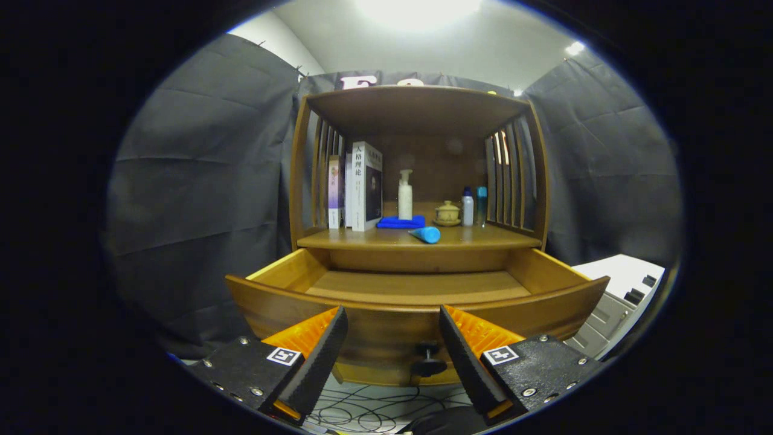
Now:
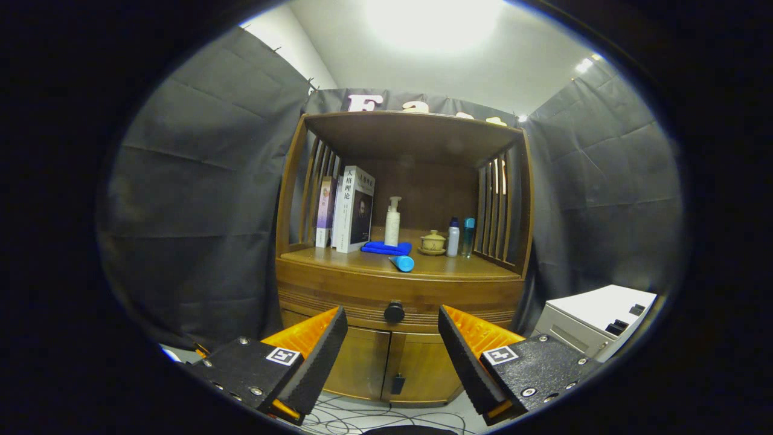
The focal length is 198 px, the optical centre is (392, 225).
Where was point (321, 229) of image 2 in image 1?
[333, 210]
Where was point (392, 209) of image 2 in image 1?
[404, 182]
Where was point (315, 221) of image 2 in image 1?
[326, 202]
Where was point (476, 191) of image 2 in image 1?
[484, 161]
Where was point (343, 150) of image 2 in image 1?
[347, 128]
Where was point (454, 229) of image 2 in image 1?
[468, 199]
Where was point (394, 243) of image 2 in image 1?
[408, 216]
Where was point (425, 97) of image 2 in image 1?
[419, 75]
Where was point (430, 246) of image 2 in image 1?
[445, 217]
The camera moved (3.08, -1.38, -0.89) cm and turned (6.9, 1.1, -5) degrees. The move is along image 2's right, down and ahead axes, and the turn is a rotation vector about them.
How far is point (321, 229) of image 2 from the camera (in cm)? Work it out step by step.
Same point in image 1: (333, 210)
Lens distortion: small
With the camera's turn undone = (333, 210) rotated by (-6.9, -1.1, 5) degrees = (330, 229)
Disparity in x = 330 - 321 = 9 px, too small to triangulate
Depth ≈ 56.6 cm
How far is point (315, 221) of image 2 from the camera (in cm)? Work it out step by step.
Same point in image 1: (326, 202)
Lens distortion: small
With the camera's turn undone = (326, 202) rotated by (-6.9, -1.1, 5) degrees = (324, 220)
Disparity in x = 324 - 315 = 9 px, too small to triangulate
Depth ≈ 56.3 cm
